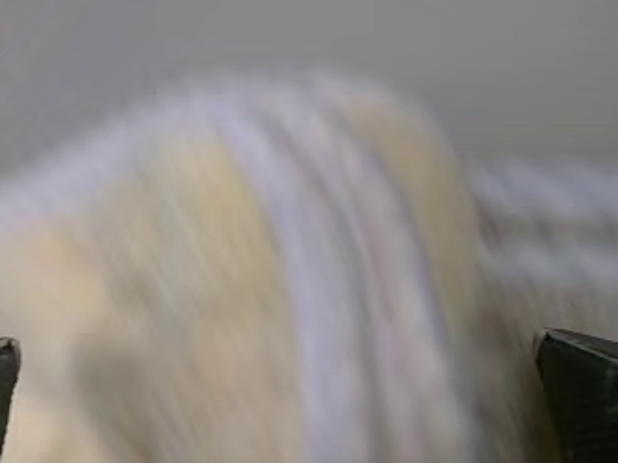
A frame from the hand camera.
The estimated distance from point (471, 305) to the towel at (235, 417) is 3.5 cm.
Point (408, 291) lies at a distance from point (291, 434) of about 2.5 cm.
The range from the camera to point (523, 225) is 12.0 cm.
